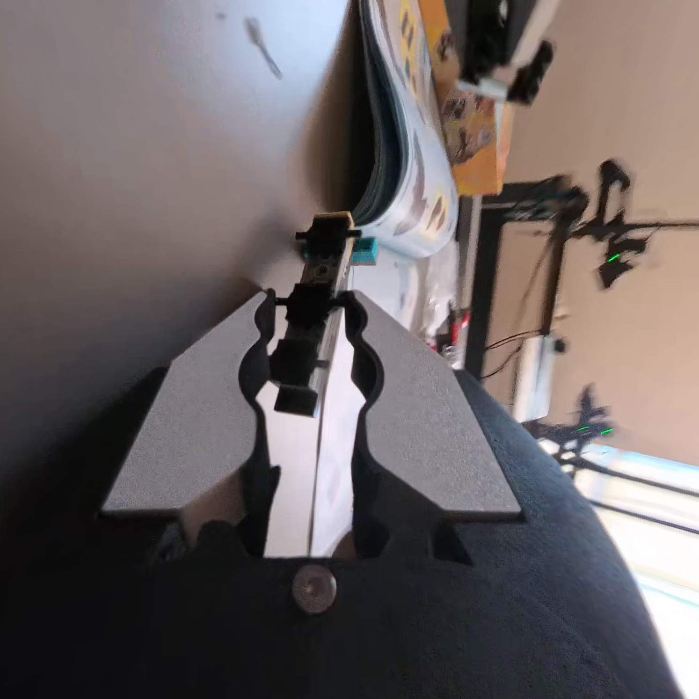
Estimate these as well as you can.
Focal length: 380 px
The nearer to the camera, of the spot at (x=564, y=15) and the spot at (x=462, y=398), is the spot at (x=462, y=398).
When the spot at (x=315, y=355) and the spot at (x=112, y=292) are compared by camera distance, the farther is the spot at (x=315, y=355).
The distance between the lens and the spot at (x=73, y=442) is 90 millimeters.
